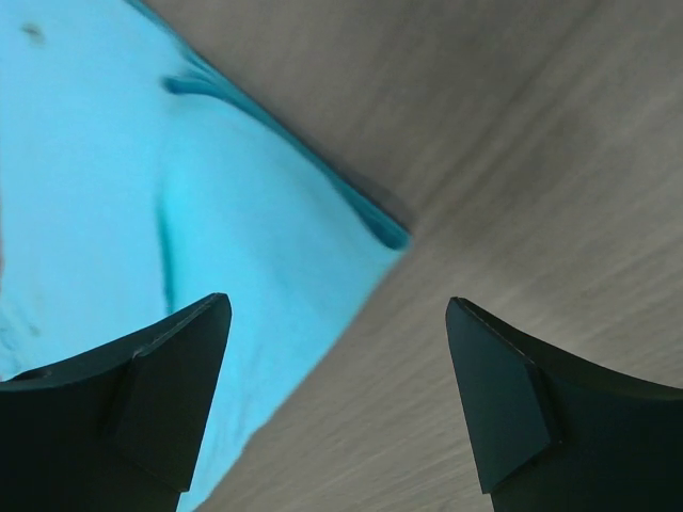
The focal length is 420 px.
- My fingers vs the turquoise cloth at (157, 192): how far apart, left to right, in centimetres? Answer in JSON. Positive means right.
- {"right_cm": -11}
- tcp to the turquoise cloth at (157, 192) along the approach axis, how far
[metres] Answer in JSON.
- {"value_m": 0.11}
